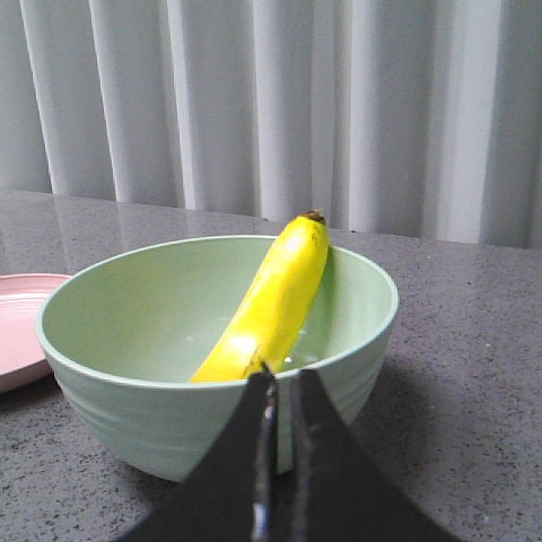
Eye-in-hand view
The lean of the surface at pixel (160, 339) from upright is 40°.
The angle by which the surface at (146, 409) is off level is 79°.
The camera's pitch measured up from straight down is 69°.
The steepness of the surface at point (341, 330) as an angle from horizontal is 66°.
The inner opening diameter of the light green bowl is 18.8 cm.
